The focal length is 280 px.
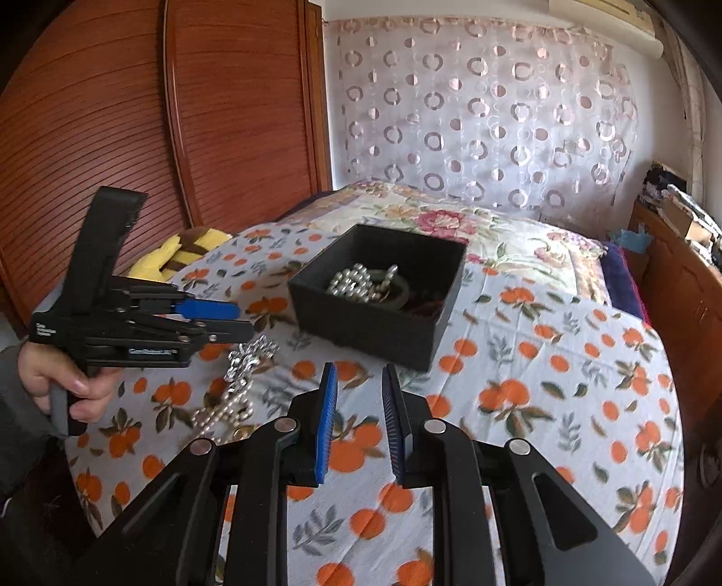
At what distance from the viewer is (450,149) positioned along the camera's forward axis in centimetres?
171.1

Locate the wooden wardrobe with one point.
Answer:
[136,113]

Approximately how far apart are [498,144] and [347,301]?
1971mm

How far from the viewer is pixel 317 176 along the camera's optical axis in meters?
1.336

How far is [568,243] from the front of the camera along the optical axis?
0.942 meters

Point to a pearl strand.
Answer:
(217,415)

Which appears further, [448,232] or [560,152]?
[560,152]

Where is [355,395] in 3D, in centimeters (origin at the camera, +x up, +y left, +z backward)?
(-6.8, 0.3, -20.0)

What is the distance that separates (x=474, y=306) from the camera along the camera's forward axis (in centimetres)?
27.1

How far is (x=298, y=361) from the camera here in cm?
22.9

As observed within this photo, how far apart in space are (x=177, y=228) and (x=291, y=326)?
811mm

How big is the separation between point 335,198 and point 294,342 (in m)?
1.120

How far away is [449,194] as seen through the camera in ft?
6.317

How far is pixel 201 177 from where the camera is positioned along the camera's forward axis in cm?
77.1

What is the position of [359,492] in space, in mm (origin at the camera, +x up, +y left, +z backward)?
(-116, 0, -143)

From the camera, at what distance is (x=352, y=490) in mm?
144

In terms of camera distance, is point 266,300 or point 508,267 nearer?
point 266,300

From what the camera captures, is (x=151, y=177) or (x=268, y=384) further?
(x=151, y=177)

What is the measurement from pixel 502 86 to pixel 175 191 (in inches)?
77.43
